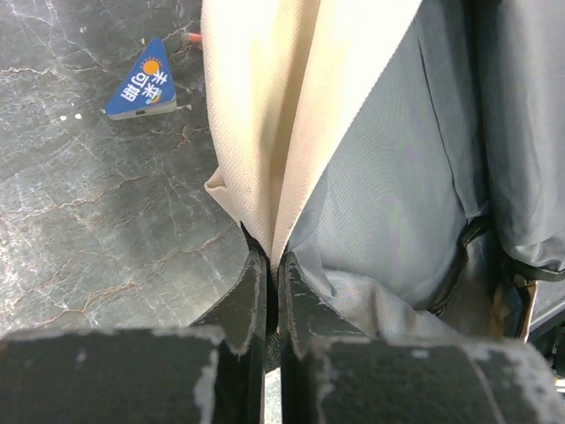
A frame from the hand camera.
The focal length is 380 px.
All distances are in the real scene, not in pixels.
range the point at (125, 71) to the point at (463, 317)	13.4 inches.
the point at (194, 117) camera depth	9.1 inches.
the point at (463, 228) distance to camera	13.4 inches.
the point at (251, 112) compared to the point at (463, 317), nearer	The point at (251, 112).
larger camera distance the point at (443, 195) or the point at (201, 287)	The point at (443, 195).
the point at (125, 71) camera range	8.3 inches.
